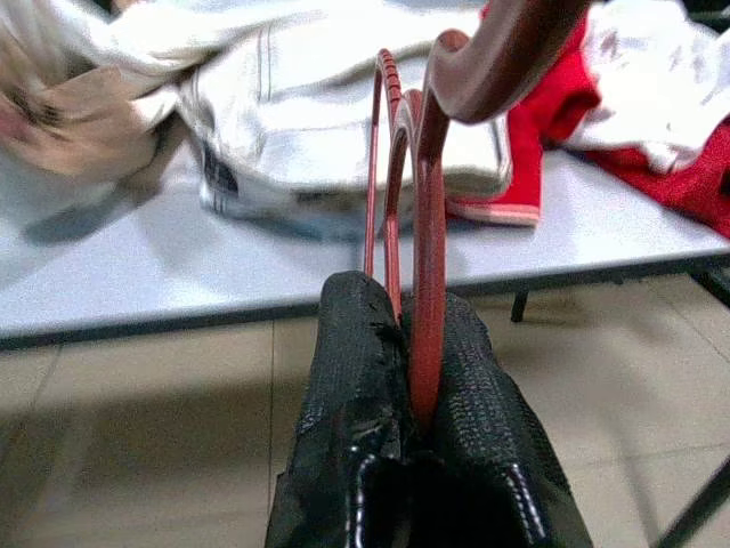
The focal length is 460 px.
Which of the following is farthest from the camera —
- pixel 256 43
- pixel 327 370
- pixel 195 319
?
pixel 256 43

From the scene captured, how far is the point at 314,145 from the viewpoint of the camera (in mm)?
272

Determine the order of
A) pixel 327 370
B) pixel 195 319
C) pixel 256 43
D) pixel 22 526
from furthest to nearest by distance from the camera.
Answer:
pixel 22 526 → pixel 256 43 → pixel 195 319 → pixel 327 370

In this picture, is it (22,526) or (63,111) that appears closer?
(63,111)

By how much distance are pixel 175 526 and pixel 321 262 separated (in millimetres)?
781

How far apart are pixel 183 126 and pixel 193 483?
74.0 cm

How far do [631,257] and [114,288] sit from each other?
0.292m

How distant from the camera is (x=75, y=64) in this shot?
0.851 feet

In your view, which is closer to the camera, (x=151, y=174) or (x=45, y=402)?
(x=151, y=174)

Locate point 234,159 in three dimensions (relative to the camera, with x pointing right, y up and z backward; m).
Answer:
(-0.076, 0.067, -0.266)

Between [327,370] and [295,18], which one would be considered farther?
[295,18]

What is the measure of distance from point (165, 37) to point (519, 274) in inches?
12.65

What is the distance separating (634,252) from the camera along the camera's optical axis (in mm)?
268

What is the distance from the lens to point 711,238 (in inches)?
10.93

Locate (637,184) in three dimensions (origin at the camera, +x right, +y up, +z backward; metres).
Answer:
(0.192, 0.064, -0.323)

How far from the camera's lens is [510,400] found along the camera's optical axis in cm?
6.0

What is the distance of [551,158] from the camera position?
367 millimetres

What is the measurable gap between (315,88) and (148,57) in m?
0.137

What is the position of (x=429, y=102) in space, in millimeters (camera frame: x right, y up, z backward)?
(9, 23, -61)

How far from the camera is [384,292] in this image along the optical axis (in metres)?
0.087

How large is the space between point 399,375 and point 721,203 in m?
0.317

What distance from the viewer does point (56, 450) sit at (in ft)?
2.979

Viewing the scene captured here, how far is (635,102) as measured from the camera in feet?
1.162
